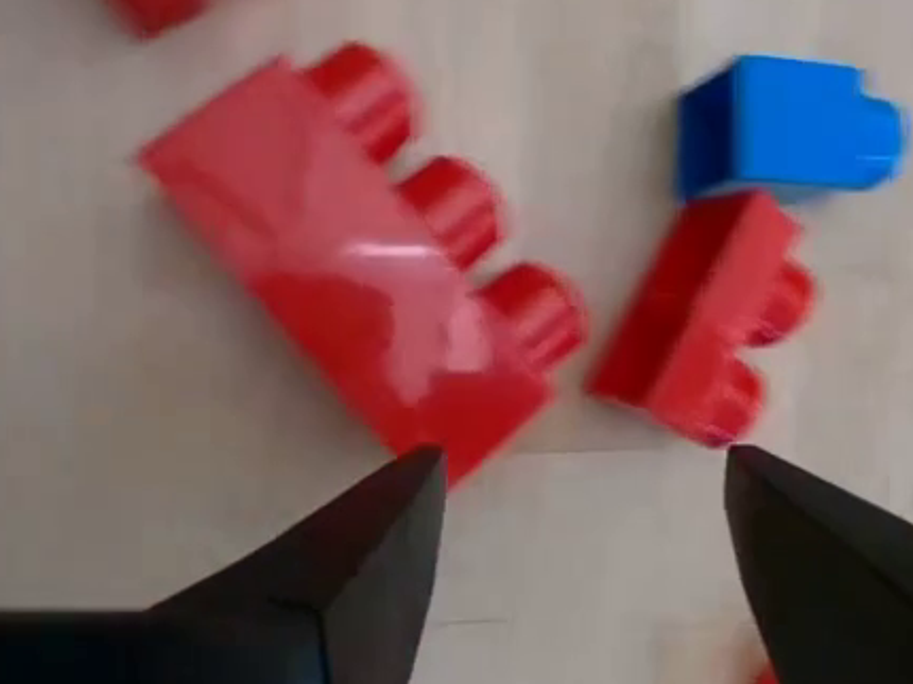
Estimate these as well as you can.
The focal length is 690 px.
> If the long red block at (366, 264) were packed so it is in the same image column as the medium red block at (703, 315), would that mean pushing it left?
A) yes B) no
B
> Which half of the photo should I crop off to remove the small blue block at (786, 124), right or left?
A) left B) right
B
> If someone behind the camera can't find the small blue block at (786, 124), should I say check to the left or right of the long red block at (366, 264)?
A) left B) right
B
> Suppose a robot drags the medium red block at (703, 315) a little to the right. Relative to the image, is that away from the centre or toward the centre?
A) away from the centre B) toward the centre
A
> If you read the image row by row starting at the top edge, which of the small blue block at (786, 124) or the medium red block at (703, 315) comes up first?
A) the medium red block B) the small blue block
B
